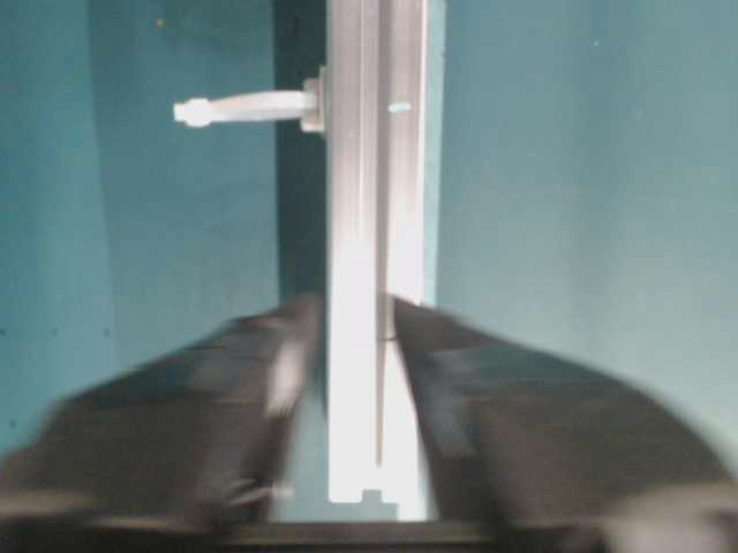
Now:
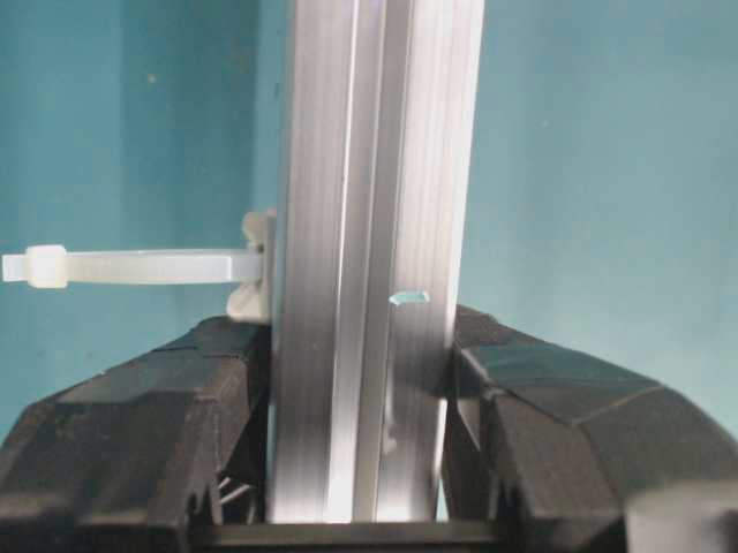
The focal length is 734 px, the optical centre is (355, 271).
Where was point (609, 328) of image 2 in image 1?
[682, 259]
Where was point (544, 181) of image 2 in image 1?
[597, 90]
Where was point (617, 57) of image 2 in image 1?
out of view
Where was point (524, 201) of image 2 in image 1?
[574, 115]
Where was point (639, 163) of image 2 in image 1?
[707, 60]
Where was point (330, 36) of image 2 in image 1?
out of view
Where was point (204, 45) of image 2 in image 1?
out of view
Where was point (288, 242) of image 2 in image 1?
moved
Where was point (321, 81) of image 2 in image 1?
out of view
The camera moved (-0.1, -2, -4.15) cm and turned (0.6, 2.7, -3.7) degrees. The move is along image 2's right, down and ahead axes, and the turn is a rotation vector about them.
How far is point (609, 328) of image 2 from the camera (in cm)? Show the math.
Match in image 1: (682, 259)
Lens distortion: small
With the camera's turn undone = (682, 259) rotated by (-0.6, -2.7, 3.7) degrees = (641, 286)
Disparity in y = 286 - 328 = -42 px
Pixels from centre = 286 - 271 = 15 px
Depth = (focal length * move down - pixels from centre * move ahead) / disparity = (734 * (-2) - 15 * (-4.15)) / (-42) = (-1468 - (-62.25)) / (-42) = -1405.75 / (-42) = 33.5 cm
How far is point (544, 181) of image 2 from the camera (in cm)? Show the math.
Match in image 1: (597, 90)
Lens distortion: small
With the camera's turn undone = (597, 90) rotated by (-0.6, -2.7, 3.7) degrees = (569, 115)
Disparity in y = 115 - 181 = -66 px
Pixels from centre = 115 - 271 = -156 px
Depth = (focal length * move down - pixels from centre * move ahead) / disparity = (734 * (-2) - (-156) * (-4.15)) / (-66) = (-1468 - 647.4) / (-66) = -2115.4 / (-66) = 32.1 cm
